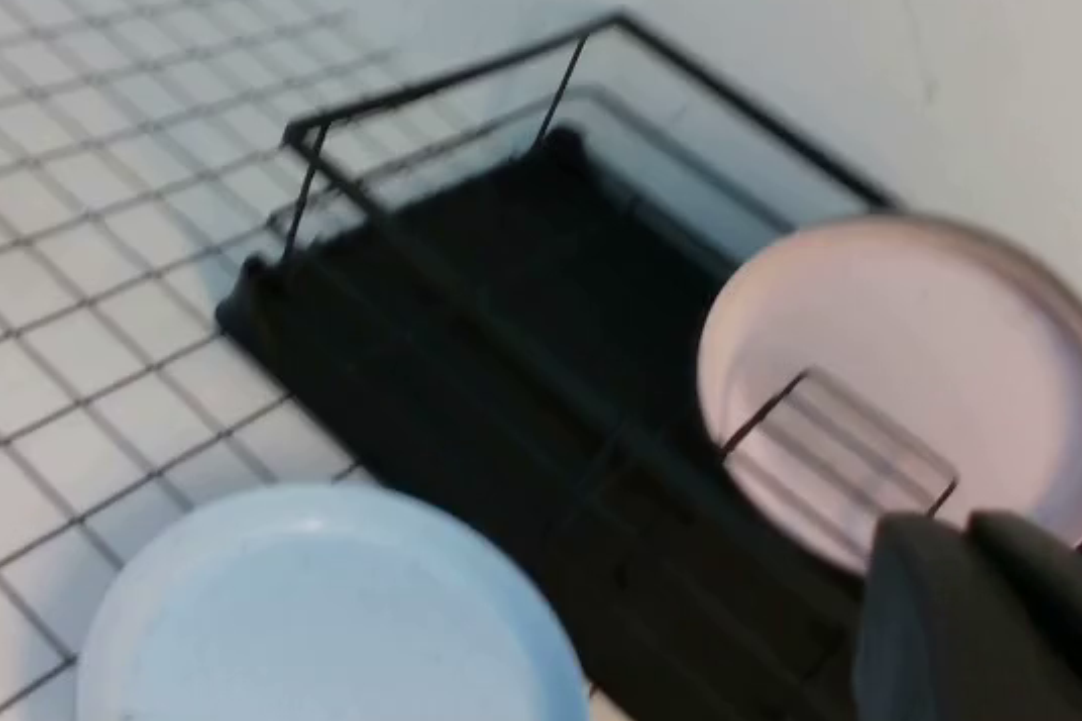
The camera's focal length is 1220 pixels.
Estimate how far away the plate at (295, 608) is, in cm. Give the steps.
Physical size: about 16.9 cm
Edge pixels: (101, 607), (548, 607)
Size in the image = 548 - 101 = 447 px
Depth = focal length * physical size / size in the image = 1220 * 16.9 / 447 = 46.1 cm
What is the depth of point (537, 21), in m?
0.767
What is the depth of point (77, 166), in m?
0.620
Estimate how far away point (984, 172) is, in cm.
64.0
